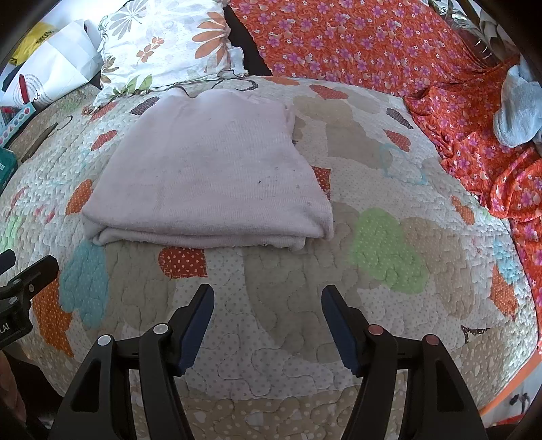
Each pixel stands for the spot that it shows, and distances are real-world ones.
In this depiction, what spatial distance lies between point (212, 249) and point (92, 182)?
0.711 ft

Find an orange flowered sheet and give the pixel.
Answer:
[373, 44]

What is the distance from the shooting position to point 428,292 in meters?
0.147

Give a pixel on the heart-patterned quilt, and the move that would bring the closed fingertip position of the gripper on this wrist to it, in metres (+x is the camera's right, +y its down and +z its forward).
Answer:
(390, 257), offset (0.112, -0.014, 0.039)

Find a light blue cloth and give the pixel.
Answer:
[518,112]

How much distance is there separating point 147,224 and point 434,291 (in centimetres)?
25.9

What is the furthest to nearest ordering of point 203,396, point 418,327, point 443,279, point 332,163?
point 332,163 → point 443,279 → point 418,327 → point 203,396

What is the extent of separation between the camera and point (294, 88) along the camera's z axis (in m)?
0.357

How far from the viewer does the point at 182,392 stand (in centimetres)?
9.8

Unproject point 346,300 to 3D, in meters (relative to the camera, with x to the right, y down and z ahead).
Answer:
(0.059, 0.051, 0.144)

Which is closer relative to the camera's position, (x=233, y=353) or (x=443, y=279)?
(x=233, y=353)

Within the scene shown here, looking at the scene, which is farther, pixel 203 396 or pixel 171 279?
pixel 171 279

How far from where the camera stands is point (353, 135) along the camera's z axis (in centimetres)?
28.5

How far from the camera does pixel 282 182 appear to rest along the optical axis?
6.32 inches

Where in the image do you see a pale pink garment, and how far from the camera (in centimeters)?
[210,179], 15.5 centimeters

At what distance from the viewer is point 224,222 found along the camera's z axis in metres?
0.138

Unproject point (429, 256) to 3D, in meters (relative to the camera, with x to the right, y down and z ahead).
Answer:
(0.171, 0.025, 0.170)

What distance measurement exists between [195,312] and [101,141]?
39.2cm

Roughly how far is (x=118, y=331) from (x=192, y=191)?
0.124 metres

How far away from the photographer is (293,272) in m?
0.155

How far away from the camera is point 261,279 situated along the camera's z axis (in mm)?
150
